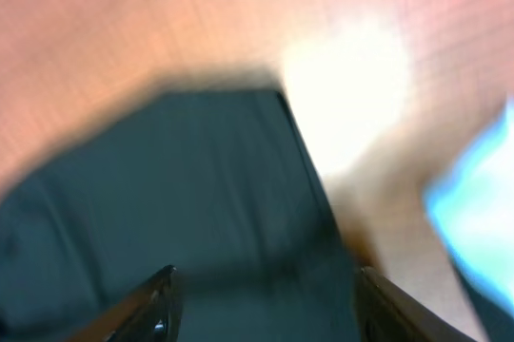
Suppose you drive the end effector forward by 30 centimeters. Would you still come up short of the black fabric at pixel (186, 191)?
No
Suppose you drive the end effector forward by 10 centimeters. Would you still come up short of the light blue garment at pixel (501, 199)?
No
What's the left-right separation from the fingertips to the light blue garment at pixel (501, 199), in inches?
5.2 inches to the right
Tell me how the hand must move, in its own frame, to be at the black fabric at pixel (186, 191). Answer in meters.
0.065 meters to the left, then 0.046 meters down, then 0.143 meters forward
